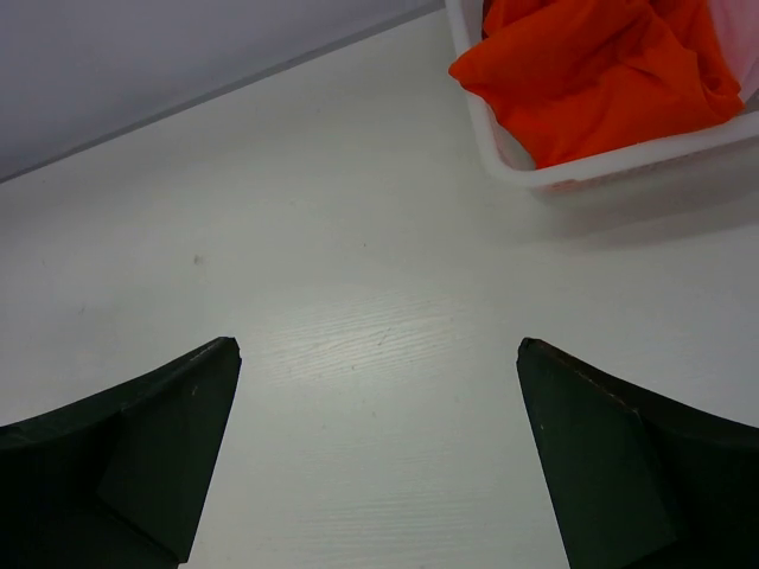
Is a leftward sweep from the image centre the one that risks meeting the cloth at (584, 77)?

no

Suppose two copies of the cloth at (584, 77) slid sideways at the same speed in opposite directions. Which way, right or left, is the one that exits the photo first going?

right

